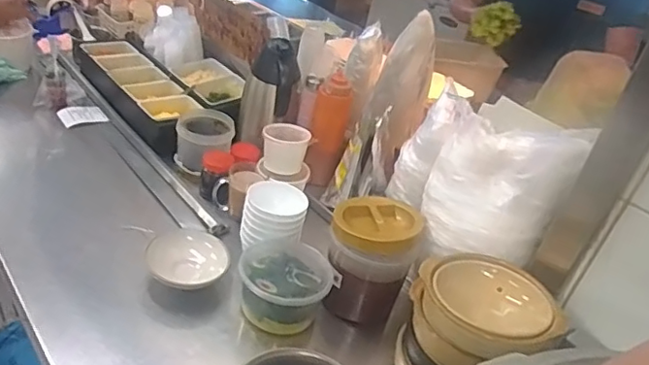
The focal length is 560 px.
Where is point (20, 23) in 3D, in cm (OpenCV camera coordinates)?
(-79.3, -41.6, 138.0)

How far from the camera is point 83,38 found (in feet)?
4.892

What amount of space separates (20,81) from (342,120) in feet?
2.968

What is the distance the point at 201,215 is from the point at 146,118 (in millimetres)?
309

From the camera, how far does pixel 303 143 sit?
113.0 centimetres

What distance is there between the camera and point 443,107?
93.1 centimetres

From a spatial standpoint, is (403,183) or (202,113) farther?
(202,113)

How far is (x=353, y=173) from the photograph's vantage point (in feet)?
3.471

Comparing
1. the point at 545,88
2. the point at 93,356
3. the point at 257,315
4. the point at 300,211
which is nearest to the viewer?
the point at 93,356

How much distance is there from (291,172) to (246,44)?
36.7 centimetres

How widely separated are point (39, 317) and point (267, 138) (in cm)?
53.2

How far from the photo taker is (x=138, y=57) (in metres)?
1.477

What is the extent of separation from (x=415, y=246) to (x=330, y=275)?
0.460 feet

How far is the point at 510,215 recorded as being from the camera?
84.4 cm

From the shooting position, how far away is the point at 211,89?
4.455 ft

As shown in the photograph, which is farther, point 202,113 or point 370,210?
point 202,113

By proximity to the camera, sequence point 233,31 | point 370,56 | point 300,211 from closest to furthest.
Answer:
point 300,211 → point 370,56 → point 233,31

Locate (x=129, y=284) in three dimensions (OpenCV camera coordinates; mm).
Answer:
(-324, 171, 905)

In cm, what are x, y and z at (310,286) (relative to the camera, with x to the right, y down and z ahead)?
(-2.4, 16.7, 90.9)

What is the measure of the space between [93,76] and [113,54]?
7.8 cm

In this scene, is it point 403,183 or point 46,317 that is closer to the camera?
point 46,317

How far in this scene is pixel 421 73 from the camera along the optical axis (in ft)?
3.641

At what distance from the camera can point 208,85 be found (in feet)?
4.431
